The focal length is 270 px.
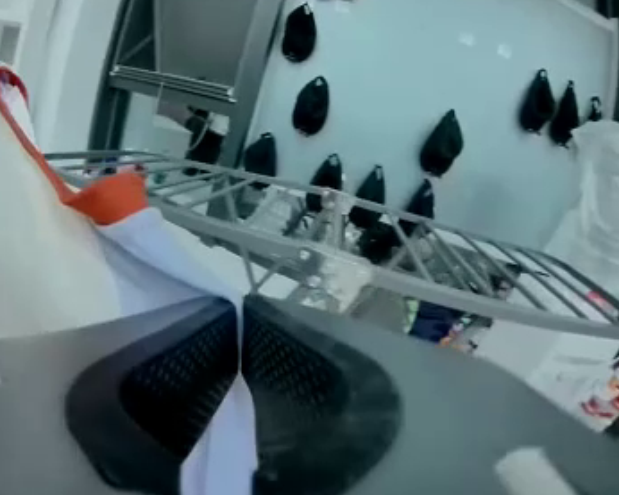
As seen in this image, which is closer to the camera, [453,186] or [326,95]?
[326,95]

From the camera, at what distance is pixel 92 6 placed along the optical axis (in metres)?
0.69

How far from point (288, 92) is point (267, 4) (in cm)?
39.6

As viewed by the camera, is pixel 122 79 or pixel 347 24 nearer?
pixel 347 24

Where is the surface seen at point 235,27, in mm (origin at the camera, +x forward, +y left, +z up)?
(1014, 327, 1080)

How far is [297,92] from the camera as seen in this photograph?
1042mm

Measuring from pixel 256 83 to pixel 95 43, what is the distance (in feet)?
3.19

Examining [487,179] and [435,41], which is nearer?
[435,41]

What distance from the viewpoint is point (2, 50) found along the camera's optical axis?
0.58 meters

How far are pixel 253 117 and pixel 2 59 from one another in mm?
1500

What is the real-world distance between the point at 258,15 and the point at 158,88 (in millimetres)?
621

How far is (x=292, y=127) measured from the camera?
3.616 feet

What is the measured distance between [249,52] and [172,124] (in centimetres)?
66.0

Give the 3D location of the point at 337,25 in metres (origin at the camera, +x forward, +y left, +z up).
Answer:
(0.914, -0.170, 0.911)

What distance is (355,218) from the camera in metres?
1.18

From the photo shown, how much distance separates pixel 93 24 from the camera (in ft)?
2.51

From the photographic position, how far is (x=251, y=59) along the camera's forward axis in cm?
90.6

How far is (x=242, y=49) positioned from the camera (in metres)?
1.07

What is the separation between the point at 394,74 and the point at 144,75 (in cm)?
121.9

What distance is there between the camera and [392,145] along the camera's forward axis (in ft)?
3.56

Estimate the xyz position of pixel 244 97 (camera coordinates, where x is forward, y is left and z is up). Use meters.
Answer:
(0.971, 0.253, 0.611)
